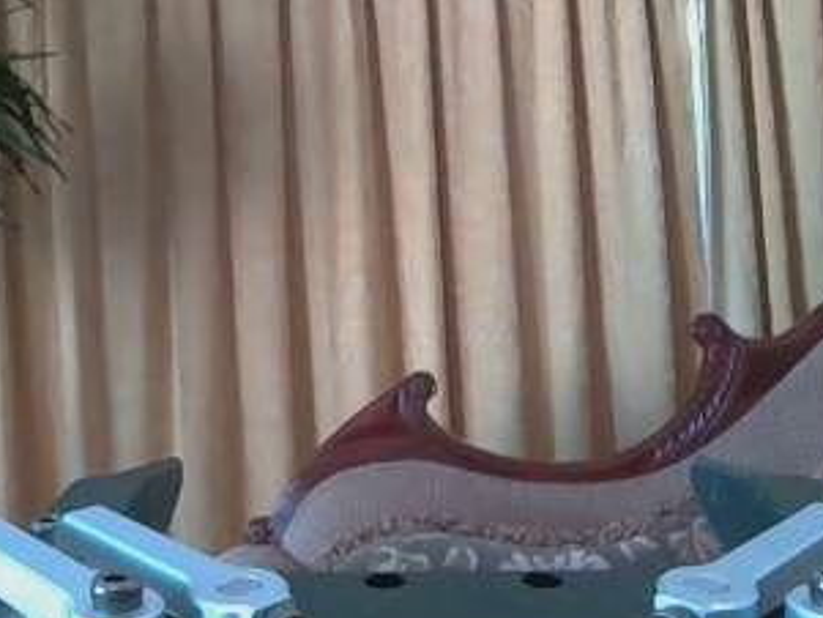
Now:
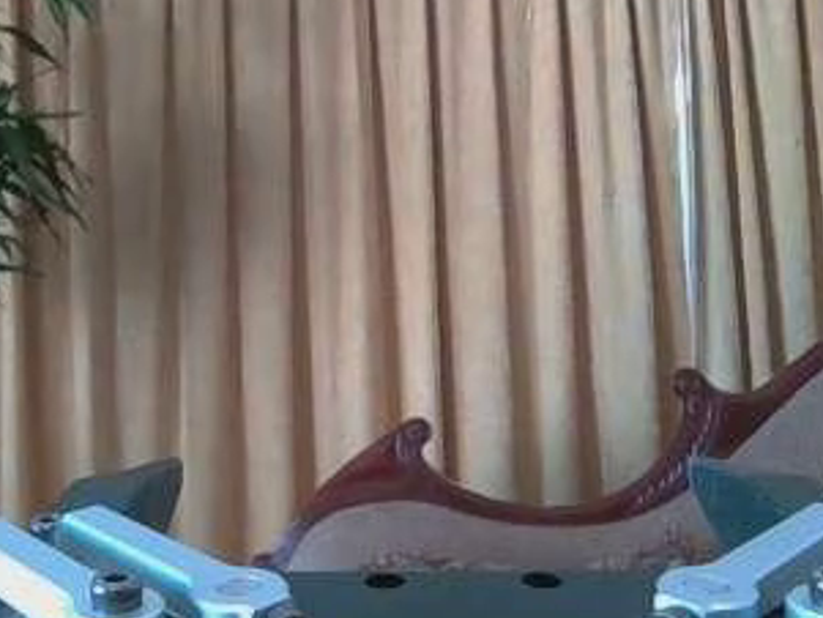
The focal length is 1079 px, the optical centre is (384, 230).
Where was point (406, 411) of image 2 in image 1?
[408, 364]
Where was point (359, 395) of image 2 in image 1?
[359, 348]
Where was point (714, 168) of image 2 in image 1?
[731, 102]
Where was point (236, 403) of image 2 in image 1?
[230, 359]
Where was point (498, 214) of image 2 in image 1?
[503, 156]
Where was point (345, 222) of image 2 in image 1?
[341, 168]
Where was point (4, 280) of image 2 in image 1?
out of view
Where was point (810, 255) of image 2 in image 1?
out of view
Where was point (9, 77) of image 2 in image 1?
out of view
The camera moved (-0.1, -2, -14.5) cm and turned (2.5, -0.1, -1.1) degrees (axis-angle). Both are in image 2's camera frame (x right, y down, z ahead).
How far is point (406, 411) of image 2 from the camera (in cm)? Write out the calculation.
In image 1: (408, 364)
Lens distortion: small
Corrected for the turn = (408, 364) rotated by (-2.5, 0.1, 1.1) degrees = (407, 413)
Parallax in y = 413 - 411 = 2 px, too small to triangulate
Depth by eye ≈ 271.4 cm
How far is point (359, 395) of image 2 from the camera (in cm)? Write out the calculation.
In image 1: (359, 348)
Lens distortion: small
Corrected for the turn = (359, 348) rotated by (-2.5, 0.1, 1.1) degrees = (358, 395)
Parallax in x = 358 - 359 = -1 px, too small to triangulate
Depth by eye ≈ 272.3 cm
